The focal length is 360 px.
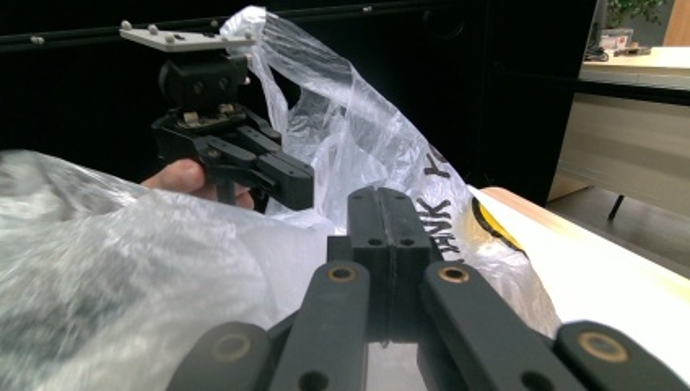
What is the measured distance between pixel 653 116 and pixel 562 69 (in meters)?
0.479

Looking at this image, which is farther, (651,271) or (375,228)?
(651,271)

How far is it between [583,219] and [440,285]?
2.118 m

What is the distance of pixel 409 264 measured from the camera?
0.079 meters

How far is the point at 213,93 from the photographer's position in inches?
9.44

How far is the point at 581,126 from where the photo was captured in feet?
5.122

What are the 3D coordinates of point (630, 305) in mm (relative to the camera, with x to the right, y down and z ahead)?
(312, 120, 383)

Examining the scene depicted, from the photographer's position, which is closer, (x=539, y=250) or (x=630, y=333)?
(x=630, y=333)

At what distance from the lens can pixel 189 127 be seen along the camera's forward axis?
0.228 meters

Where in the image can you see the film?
(161, 276)

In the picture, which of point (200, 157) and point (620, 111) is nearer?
point (200, 157)

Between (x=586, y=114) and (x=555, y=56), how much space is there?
0.524 metres

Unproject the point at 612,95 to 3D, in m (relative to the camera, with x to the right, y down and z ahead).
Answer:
(0.820, -0.305, 1.072)

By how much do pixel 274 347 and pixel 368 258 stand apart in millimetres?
30

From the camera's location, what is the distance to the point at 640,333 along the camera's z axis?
0.350m

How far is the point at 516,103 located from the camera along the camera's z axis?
4.279 feet

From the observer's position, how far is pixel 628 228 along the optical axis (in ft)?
5.523

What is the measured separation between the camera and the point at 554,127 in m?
1.251
